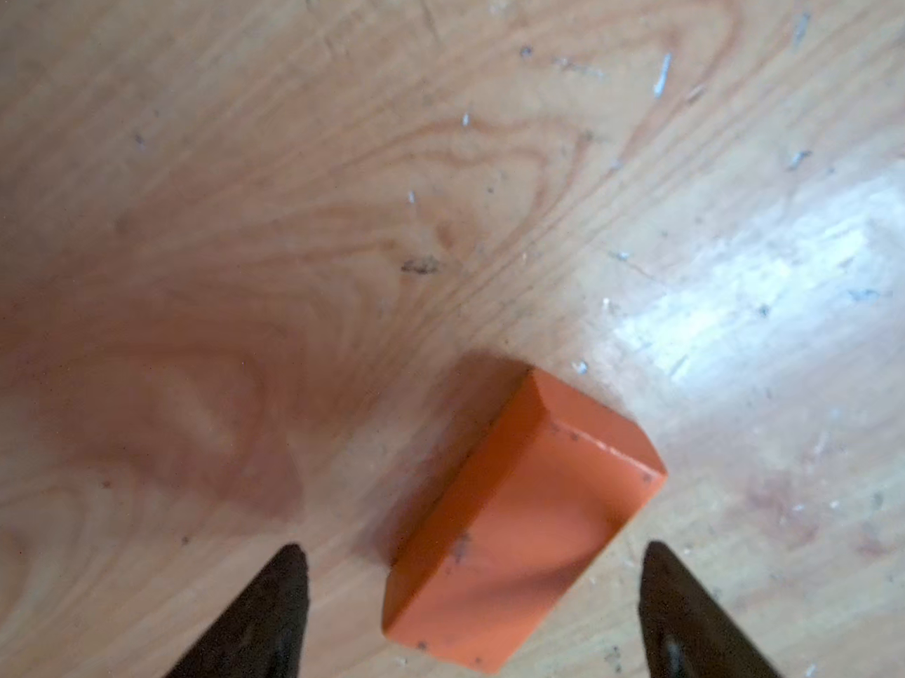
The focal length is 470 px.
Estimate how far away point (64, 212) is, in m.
0.08
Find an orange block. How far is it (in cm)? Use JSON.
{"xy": [561, 473], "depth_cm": 8.6}
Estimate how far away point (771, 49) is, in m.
0.08
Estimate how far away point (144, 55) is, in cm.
7.1
